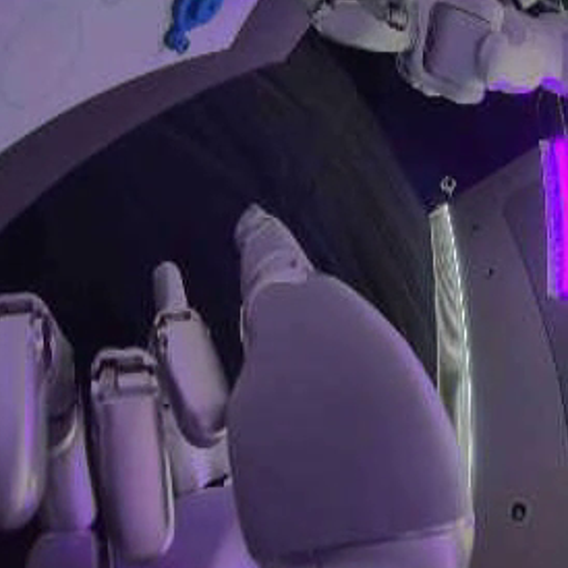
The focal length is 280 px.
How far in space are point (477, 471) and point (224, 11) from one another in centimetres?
198.1

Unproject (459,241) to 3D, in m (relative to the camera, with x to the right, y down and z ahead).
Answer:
(1.628, -0.342, 2.364)

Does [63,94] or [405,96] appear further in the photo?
[405,96]

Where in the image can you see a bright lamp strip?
[564, 218]

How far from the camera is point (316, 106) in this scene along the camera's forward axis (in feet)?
4.858

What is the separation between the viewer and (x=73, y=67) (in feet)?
0.487

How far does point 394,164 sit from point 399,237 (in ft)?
2.577

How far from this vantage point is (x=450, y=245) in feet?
7.897

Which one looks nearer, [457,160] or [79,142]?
[79,142]

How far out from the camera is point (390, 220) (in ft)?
6.050

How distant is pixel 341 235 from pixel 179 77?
101.0 cm

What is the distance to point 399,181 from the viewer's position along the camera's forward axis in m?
2.312

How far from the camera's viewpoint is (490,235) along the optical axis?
2080 millimetres

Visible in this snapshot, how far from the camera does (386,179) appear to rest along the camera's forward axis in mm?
2037

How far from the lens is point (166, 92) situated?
0.333 metres

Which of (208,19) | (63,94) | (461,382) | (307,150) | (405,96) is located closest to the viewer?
(63,94)

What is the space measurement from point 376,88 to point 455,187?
1160 millimetres

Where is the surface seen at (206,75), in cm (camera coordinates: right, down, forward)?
(-11.8, -27.6, 40.6)
